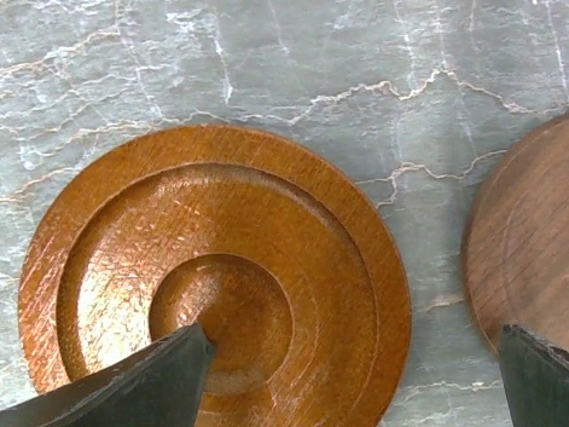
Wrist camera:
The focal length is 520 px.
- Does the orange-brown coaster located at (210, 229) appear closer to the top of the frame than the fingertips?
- Yes.
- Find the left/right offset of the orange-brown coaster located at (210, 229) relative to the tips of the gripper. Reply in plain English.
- Just about 39 mm to the left.
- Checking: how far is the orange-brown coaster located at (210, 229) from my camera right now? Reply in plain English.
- The orange-brown coaster located at (210, 229) sits about 146 mm away.
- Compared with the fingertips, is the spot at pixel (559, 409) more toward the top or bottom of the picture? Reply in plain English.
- The spot at pixel (559, 409) is closer to the bottom edge than the fingertips.
